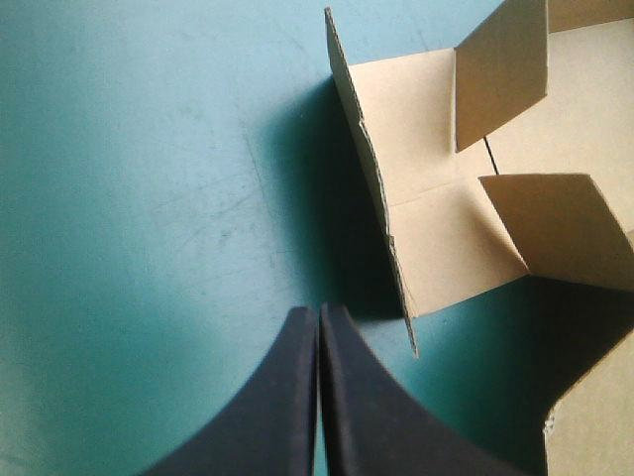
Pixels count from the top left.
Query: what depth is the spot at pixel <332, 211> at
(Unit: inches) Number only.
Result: 12.9
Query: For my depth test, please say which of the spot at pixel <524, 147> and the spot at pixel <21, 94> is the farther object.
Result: spot at pixel <524, 147>
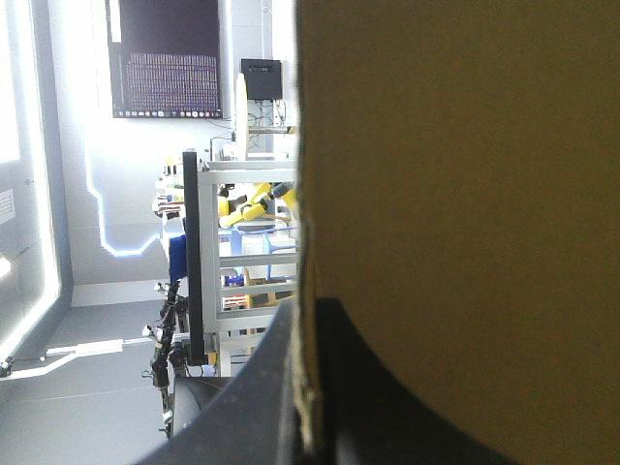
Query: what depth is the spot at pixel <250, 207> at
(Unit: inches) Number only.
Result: 132.7
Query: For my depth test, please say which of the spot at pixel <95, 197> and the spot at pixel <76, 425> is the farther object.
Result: spot at pixel <95, 197>
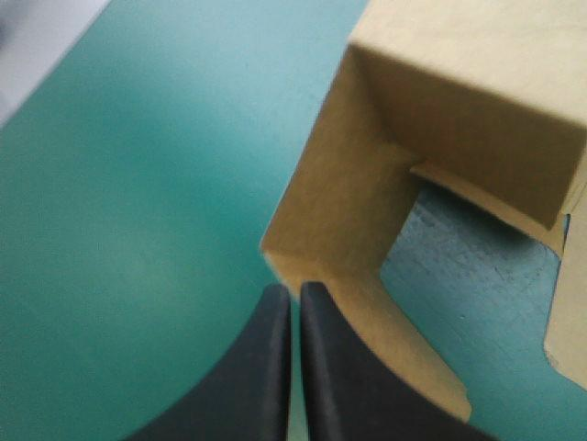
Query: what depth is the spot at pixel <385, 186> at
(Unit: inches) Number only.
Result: 12.8
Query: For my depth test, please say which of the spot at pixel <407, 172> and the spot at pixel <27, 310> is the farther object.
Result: spot at pixel <27, 310>
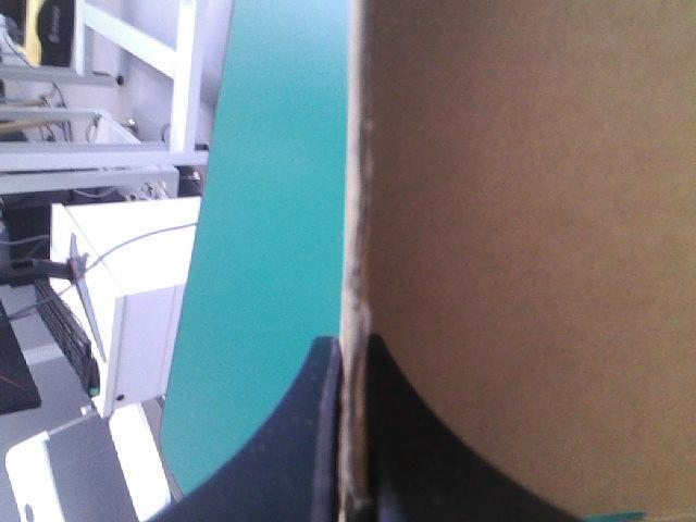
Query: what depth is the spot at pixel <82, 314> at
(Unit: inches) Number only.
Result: 60.4
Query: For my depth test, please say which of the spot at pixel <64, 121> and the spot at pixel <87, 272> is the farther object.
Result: spot at pixel <64, 121>
